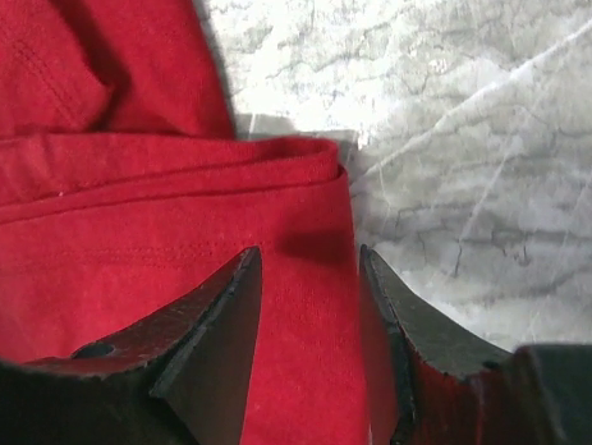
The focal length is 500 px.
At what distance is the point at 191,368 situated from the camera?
0.080 m

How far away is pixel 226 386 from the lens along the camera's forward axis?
10.7 centimetres

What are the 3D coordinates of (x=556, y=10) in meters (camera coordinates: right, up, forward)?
(0.062, 0.050, 0.112)

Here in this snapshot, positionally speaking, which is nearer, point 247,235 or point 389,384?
point 389,384

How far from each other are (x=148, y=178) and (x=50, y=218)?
0.163 ft

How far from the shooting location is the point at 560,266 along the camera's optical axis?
13.7cm

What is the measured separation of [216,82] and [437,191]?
0.077m

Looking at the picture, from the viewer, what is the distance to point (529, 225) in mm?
136

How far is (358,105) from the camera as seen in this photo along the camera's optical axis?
0.145 m

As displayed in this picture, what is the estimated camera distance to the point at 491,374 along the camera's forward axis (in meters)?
0.040

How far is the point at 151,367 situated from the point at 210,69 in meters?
0.112

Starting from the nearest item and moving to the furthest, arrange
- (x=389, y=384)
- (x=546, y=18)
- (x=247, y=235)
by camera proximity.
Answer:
(x=389, y=384), (x=546, y=18), (x=247, y=235)

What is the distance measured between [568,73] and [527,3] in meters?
0.020

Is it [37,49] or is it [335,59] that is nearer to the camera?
[335,59]

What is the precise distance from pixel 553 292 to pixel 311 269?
72 millimetres

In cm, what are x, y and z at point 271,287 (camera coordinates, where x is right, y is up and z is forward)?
(-0.8, -2.1, 16.8)

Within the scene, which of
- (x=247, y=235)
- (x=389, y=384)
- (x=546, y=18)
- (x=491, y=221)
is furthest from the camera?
(x=247, y=235)

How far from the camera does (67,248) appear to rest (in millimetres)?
199

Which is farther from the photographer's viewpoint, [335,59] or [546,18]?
[335,59]

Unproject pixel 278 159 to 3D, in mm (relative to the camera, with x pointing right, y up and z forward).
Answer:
(-5, 19, 150)

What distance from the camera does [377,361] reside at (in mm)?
94

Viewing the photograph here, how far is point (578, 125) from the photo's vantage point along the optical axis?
120 millimetres
